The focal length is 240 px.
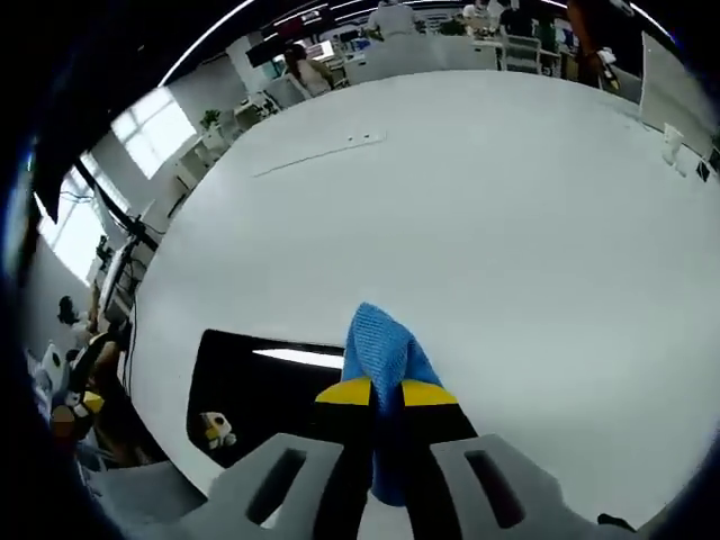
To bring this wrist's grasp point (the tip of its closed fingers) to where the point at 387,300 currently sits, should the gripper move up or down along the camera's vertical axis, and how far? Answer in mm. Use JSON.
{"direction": "up", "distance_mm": 33}

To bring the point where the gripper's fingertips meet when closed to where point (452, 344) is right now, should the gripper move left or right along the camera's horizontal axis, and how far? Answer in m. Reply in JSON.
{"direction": "right", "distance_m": 0.048}

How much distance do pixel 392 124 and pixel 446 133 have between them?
0.371ft

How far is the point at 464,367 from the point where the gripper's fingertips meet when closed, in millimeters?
59

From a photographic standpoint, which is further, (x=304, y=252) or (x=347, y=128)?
(x=347, y=128)

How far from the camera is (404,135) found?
34.0 cm

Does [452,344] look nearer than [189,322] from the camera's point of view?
Yes

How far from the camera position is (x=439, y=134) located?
1.045 feet

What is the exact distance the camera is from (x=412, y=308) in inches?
7.33

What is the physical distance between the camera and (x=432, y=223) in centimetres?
22.7

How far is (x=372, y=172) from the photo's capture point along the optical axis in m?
0.301

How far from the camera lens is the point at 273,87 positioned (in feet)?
4.712

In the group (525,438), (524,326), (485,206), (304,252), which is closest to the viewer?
(525,438)

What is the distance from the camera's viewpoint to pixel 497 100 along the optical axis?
35.8 cm

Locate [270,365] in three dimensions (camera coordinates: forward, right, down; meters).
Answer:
(0.190, -0.093, 0.083)

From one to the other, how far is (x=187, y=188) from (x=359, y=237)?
16.476 feet

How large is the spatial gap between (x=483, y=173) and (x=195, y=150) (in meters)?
4.889

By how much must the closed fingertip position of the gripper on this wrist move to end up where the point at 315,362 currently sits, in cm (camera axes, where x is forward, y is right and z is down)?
(5.2, -5.8, 1.7)

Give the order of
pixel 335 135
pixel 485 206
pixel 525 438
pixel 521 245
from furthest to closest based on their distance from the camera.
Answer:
pixel 335 135 → pixel 485 206 → pixel 521 245 → pixel 525 438

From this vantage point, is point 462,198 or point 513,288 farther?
point 462,198

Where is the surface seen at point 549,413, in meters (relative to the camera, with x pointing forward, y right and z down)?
(0.110, 0.125, 0.099)

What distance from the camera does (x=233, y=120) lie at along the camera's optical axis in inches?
106.66

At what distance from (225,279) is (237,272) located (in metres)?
0.025

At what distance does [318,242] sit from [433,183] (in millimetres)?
149

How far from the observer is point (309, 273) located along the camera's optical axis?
0.237m

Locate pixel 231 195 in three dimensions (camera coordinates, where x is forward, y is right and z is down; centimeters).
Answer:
(42.1, -30.1, -16.7)

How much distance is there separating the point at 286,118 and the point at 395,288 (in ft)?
2.487
